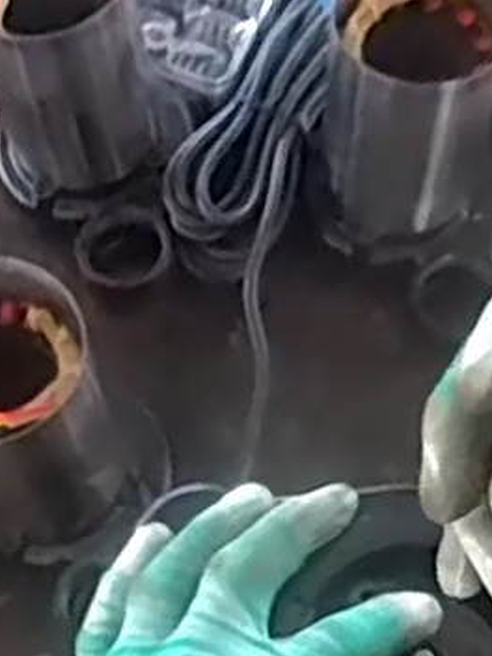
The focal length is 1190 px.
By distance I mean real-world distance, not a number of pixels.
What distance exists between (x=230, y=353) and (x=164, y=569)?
12.74 inches

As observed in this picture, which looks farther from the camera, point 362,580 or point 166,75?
point 166,75

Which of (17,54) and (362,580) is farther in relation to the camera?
(17,54)

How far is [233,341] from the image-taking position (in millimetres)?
712

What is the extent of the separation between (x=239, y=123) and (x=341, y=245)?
93 mm

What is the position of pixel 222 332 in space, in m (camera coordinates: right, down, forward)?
(-0.014, 0.003, 0.712)

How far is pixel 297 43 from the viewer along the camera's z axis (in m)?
0.736

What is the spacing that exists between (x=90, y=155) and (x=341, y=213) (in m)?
0.150

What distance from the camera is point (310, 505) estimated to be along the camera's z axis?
0.406 m

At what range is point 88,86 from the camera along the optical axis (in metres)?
0.664

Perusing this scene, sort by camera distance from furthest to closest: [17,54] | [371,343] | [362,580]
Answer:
[371,343] → [17,54] → [362,580]

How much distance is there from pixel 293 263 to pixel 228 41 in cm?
16.0

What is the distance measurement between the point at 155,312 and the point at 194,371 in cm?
4.2

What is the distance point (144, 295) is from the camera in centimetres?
70.4

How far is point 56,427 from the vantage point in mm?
555

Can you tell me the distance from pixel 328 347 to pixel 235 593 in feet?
1.128

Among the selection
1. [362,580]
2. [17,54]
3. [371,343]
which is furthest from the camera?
[371,343]

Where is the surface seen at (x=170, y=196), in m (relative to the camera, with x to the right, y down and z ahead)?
(-0.043, -0.075, 0.695)

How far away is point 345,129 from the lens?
65.2 cm

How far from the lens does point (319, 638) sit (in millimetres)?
373

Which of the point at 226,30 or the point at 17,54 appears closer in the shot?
the point at 17,54

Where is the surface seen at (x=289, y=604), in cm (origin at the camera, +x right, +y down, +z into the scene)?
(1.5, 9.6, 40.8)

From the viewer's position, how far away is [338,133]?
66.4cm
